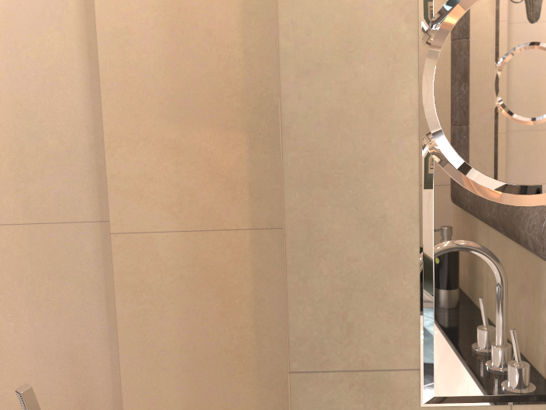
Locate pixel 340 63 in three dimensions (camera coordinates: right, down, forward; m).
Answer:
(0.06, -0.13, 0.66)

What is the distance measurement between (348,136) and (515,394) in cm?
31

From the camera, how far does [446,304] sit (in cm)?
69

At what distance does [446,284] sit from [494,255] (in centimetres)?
5

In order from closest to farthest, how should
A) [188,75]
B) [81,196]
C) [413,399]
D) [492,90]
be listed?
[492,90]
[413,399]
[188,75]
[81,196]

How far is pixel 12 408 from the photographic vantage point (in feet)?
5.54

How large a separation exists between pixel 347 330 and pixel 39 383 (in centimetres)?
121

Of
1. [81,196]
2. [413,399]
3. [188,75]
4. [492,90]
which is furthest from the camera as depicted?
[81,196]

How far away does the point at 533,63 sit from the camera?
65 cm

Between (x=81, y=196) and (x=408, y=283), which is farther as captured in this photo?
(x=81, y=196)

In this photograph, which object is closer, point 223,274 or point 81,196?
point 223,274

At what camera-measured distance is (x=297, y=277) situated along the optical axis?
2.27ft

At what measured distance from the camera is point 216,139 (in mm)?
1428

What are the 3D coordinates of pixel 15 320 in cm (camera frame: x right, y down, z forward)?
(-62, 28, 165)

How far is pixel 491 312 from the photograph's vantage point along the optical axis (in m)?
0.69

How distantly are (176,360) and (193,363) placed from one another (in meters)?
0.04

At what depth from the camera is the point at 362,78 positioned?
2.16 feet

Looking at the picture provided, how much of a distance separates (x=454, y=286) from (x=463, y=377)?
0.10 metres

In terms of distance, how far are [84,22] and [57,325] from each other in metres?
0.72

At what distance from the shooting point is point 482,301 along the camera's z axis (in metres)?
0.69

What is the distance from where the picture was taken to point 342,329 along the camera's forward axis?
70 centimetres

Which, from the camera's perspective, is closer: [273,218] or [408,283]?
[408,283]

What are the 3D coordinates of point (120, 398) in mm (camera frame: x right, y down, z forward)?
(-374, 474, 1682)
